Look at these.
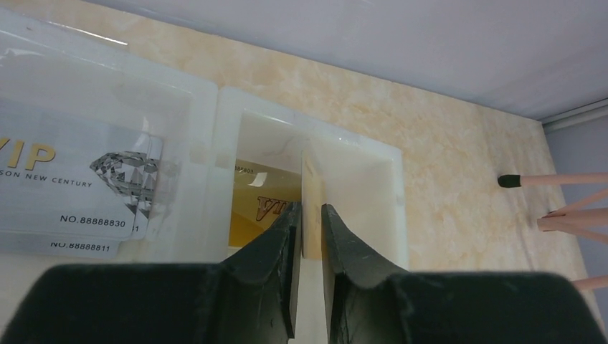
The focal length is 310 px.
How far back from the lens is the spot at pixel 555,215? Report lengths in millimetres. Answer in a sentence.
Measured from the camera, the spot at pixel 555,215 is 459mm away.
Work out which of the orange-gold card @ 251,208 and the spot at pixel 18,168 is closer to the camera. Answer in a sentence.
Of the two, the orange-gold card @ 251,208 and the spot at pixel 18,168, the one nearest the camera is the spot at pixel 18,168.
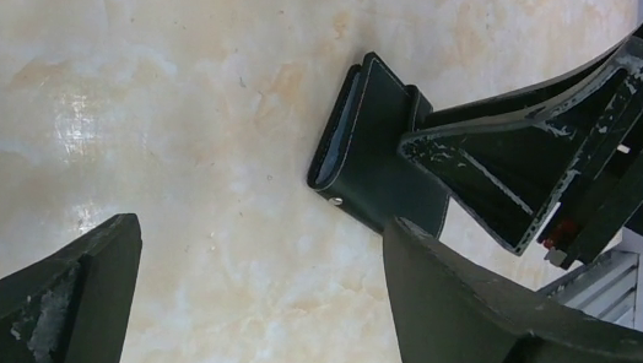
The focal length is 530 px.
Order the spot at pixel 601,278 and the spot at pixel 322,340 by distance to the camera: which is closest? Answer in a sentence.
Comparing the spot at pixel 601,278 with the spot at pixel 322,340, the nearer to the camera is the spot at pixel 322,340.
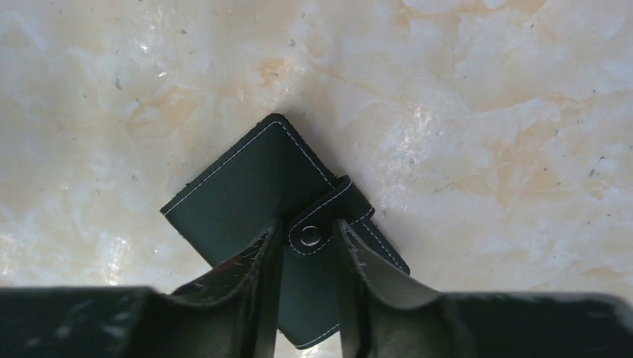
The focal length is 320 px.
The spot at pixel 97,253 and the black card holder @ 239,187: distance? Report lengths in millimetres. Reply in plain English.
Straight-line distance, the spot at pixel 97,253 to the black card holder @ 239,187: 101mm.
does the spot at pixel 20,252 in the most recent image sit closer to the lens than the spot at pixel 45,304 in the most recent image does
nope
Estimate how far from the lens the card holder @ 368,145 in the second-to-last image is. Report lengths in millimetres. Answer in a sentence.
The camera sees the card holder @ 368,145 in the second-to-last image at a depth of 275mm.
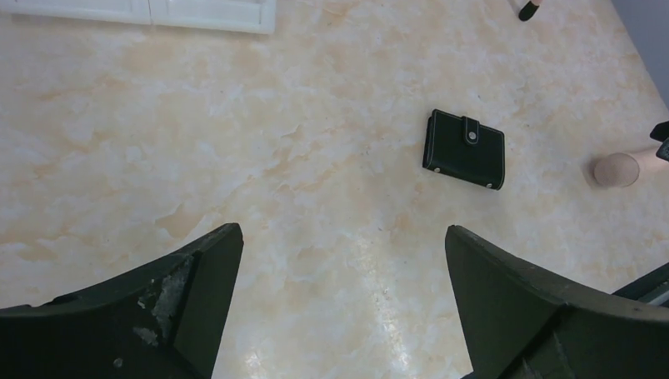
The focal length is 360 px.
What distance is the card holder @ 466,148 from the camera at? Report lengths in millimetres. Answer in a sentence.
The camera sees the card holder @ 466,148 at a depth of 434mm.
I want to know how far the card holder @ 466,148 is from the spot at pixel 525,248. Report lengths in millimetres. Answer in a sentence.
Measured in 3D, the distance from the card holder @ 466,148 to the spot at pixel 525,248 is 147mm.
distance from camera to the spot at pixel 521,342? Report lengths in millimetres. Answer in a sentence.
Measured from the camera, the spot at pixel 521,342 is 84mm away.
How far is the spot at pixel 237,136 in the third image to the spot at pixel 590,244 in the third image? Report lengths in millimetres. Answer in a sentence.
The spot at pixel 237,136 in the third image and the spot at pixel 590,244 in the third image sit about 187mm from each other.
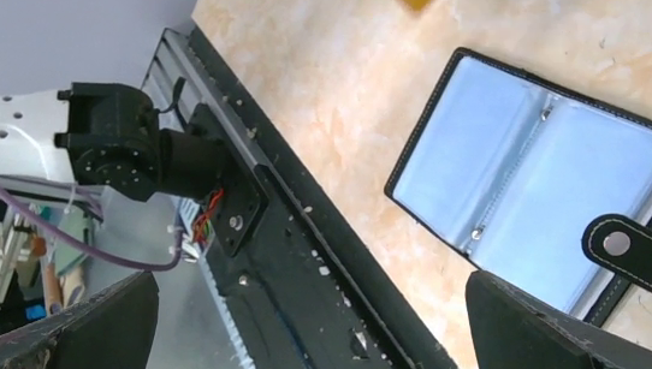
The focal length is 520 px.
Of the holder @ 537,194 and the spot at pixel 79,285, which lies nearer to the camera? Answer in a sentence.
Of the holder @ 537,194 and the spot at pixel 79,285, the lower depth value goes to the holder @ 537,194.
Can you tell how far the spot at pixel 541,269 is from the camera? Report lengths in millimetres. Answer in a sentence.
From the lens, the spot at pixel 541,269 is about 251mm away.
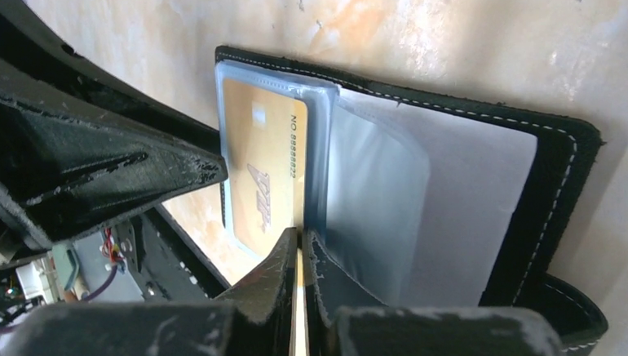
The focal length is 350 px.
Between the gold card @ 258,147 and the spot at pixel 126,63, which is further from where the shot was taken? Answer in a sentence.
As for the spot at pixel 126,63 and the gold card @ 258,147, the farther away is the spot at pixel 126,63.
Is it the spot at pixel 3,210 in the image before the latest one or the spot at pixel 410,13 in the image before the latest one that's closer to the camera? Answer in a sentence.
Checking the spot at pixel 3,210 in the image before the latest one against the spot at pixel 410,13 in the image before the latest one, the one with less depth is the spot at pixel 410,13 in the image before the latest one.
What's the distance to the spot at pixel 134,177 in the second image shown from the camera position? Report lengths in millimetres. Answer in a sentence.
The spot at pixel 134,177 in the second image shown is at a depth of 195mm.
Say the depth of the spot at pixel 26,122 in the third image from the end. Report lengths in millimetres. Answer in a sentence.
Along the camera's viewing axis, the spot at pixel 26,122 in the third image from the end is 327mm out.
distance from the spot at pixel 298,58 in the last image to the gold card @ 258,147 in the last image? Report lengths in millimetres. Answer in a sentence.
The estimated distance from the gold card @ 258,147 in the last image to the spot at pixel 298,58 in the last image is 40mm.
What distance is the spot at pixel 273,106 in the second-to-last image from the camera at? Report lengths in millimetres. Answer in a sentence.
The z-distance from the camera to the spot at pixel 273,106 in the second-to-last image is 485mm.
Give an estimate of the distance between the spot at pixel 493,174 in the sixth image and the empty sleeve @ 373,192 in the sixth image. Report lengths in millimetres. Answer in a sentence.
Measured point to point, the spot at pixel 493,174 in the sixth image and the empty sleeve @ 373,192 in the sixth image are 40mm apart.
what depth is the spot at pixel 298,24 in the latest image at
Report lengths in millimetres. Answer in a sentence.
The spot at pixel 298,24 in the latest image lies at roughly 136mm from the camera.
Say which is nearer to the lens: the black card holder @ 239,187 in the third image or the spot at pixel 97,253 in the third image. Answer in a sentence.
Between the black card holder @ 239,187 in the third image and the spot at pixel 97,253 in the third image, the lens is nearest to the black card holder @ 239,187 in the third image.
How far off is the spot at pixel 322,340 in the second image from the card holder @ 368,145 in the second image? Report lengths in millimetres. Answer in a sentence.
The distance from the card holder @ 368,145 in the second image to the spot at pixel 322,340 in the second image is 107mm.
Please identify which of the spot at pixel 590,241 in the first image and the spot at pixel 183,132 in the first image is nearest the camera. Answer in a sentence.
Looking at the spot at pixel 590,241 in the first image and the spot at pixel 183,132 in the first image, what sits nearer the lens is the spot at pixel 183,132 in the first image.
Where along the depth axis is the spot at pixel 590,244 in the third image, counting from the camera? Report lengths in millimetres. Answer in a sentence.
Seen from the camera, the spot at pixel 590,244 in the third image lies at a depth of 165mm.
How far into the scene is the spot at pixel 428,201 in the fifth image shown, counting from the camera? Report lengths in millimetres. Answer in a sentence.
In camera coordinates, the spot at pixel 428,201 in the fifth image shown has a depth of 313mm.
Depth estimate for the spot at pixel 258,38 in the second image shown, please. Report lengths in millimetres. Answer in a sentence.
The spot at pixel 258,38 in the second image shown has a depth from the camera of 233mm.
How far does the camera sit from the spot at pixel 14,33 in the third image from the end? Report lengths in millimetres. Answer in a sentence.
The spot at pixel 14,33 in the third image from the end sits 343mm from the camera.
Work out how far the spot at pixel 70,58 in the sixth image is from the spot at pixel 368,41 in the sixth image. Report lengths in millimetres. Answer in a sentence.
The 3D distance between the spot at pixel 70,58 in the sixth image and the spot at pixel 368,41 in the sixth image comes to 129mm.
